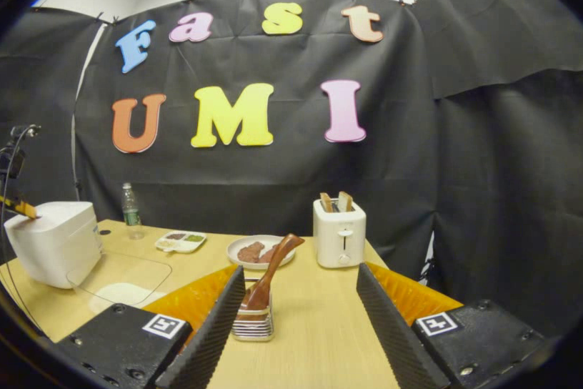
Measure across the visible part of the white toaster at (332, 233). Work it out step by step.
Physical size ~ 13.1 cm
Edges: (313, 233), (364, 233)
Size in the image = 364 - 313 = 51 px
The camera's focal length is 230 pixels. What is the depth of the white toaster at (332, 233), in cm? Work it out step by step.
Depth = focal length * physical size / size in the image = 230 * 13.1 / 51 = 59.1 cm
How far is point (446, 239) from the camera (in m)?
0.811
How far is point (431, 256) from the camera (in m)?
0.930
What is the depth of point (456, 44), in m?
0.637
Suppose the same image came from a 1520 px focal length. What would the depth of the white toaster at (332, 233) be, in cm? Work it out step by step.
Depth = focal length * physical size / size in the image = 1520 * 13.1 / 51 = 390.4 cm
